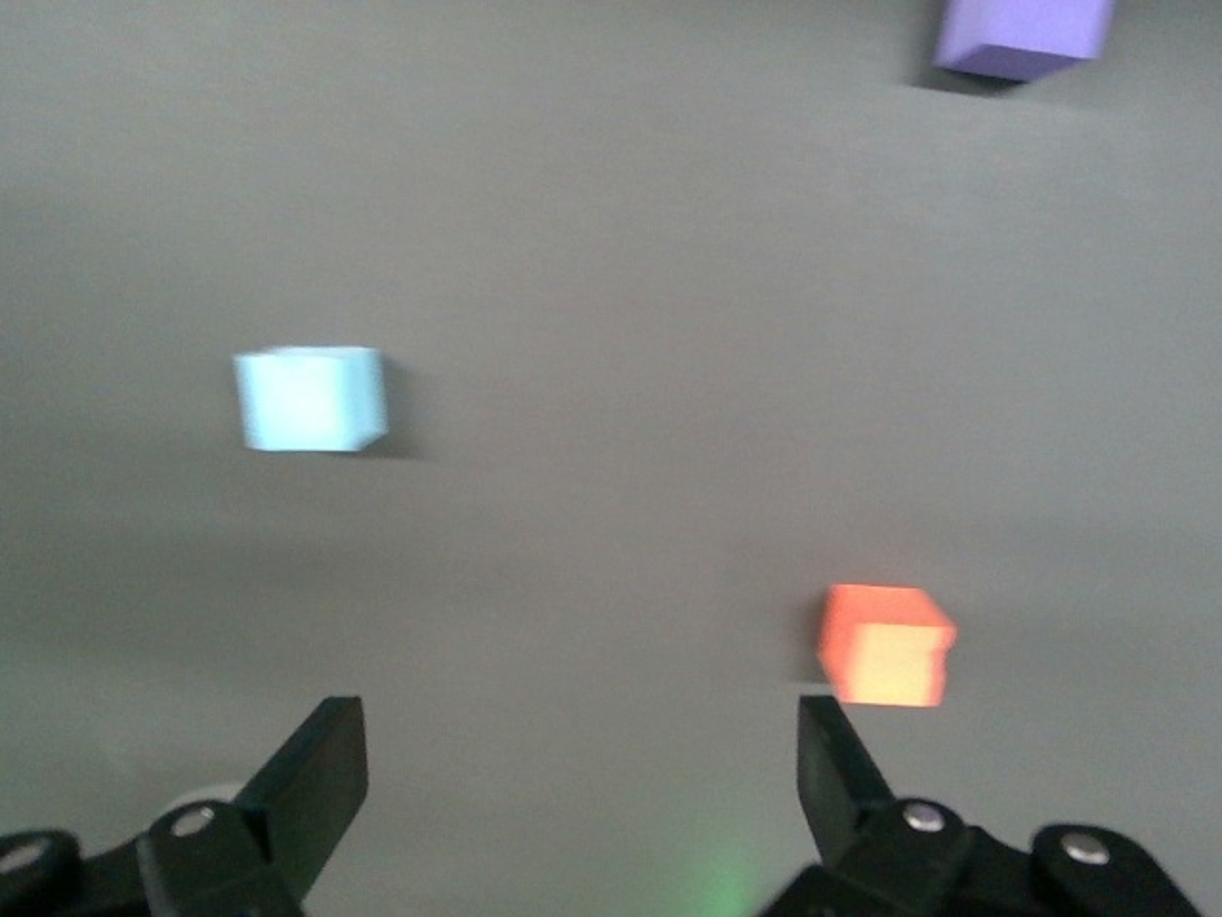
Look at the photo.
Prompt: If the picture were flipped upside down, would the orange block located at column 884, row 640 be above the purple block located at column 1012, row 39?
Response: yes

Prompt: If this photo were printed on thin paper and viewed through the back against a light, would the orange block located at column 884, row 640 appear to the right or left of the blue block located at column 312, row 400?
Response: left

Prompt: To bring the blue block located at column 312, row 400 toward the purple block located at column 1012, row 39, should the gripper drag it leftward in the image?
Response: no

